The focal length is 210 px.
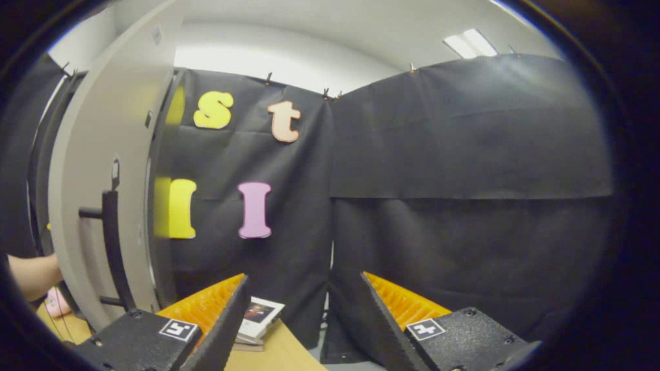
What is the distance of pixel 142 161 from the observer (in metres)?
0.288

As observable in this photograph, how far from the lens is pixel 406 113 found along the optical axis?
862mm

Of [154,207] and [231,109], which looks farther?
[231,109]

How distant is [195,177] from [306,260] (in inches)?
28.33

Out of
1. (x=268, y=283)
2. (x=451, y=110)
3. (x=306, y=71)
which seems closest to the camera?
(x=451, y=110)

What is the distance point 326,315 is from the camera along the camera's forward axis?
43.15 inches

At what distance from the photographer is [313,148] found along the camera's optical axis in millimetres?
1116

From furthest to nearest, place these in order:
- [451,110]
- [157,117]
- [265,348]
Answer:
[451,110]
[265,348]
[157,117]

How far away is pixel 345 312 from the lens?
3.307 ft

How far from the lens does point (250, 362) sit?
1.277 ft

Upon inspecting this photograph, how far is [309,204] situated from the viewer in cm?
107.2

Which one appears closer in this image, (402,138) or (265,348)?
(265,348)

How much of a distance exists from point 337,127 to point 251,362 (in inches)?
49.35

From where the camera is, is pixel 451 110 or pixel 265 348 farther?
pixel 451 110

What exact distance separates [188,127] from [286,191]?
22.92 inches

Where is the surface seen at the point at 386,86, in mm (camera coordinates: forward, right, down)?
(937, 296, -562)

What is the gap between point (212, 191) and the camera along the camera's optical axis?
0.827 m

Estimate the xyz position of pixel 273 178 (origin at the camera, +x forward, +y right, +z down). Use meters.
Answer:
(0.970, -0.259, -0.042)

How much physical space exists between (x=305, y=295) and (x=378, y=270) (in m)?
0.436

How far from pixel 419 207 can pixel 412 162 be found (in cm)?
20.6

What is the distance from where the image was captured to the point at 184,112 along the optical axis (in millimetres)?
761

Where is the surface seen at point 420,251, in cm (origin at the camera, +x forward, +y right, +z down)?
(75.5, 36.7, 27.8)

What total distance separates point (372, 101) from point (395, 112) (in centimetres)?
15.9
